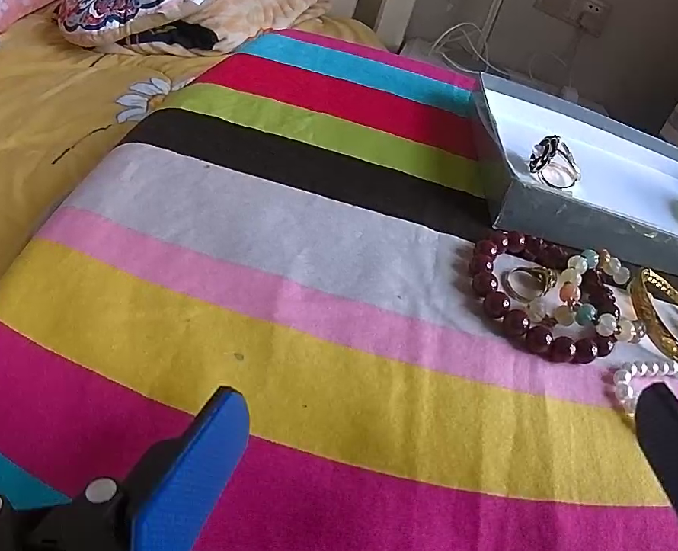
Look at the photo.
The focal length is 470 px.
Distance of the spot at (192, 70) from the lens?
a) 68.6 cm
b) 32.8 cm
a

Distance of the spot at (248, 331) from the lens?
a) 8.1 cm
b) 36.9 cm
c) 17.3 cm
c

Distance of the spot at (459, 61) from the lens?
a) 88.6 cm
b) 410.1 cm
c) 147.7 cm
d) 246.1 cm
a

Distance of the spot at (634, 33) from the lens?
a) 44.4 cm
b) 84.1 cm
b

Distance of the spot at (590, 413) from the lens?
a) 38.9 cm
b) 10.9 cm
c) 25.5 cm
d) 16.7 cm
d

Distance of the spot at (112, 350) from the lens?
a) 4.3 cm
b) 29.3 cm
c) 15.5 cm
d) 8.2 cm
c

